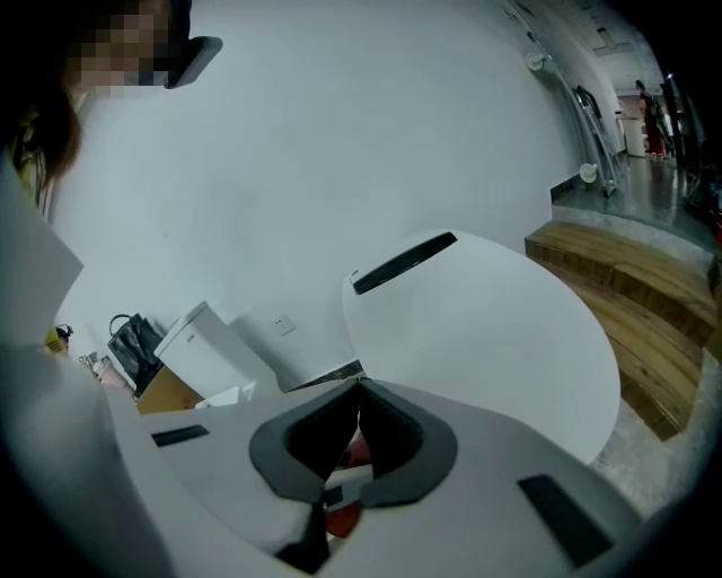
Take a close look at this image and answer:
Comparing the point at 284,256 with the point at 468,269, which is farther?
the point at 284,256

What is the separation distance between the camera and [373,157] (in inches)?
19.22

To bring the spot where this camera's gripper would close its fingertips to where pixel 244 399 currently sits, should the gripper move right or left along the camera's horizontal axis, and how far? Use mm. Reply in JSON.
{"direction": "left", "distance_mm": 373}

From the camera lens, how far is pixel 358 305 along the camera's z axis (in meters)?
0.390

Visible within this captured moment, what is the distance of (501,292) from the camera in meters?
0.250

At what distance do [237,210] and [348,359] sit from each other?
77.7cm

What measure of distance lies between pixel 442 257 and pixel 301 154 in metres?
0.539

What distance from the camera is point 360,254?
0.613 meters

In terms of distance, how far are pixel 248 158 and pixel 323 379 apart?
1.008 m

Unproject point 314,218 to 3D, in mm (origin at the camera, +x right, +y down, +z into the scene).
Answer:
(-159, -251, 539)

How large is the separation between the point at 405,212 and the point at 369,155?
0.237 m

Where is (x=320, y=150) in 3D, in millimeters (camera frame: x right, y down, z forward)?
(-132, -464, 455)

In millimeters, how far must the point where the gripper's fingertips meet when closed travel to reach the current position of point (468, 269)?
332

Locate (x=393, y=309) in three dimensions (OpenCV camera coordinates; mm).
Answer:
(64, 34, 336)

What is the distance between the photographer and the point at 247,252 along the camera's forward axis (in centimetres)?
53.9

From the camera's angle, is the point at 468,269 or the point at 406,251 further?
the point at 406,251

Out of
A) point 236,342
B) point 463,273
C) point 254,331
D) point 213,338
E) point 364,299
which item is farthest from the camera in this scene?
point 254,331

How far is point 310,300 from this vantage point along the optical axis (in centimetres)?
65.1

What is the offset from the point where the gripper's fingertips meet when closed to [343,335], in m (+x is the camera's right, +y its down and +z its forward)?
(-0.072, 0.137, 0.633)

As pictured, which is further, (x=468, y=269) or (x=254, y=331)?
(x=254, y=331)

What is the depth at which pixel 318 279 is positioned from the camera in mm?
624

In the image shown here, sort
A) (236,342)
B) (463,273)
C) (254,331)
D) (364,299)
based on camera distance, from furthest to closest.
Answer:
(254,331) > (236,342) > (364,299) > (463,273)

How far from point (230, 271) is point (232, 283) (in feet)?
0.163

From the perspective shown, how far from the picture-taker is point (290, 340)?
2.313 feet

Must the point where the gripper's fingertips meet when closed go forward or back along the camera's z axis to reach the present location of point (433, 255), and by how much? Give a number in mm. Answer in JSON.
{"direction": "forward", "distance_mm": 288}

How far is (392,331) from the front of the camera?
0.990 feet

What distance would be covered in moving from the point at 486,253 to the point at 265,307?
74.3 cm
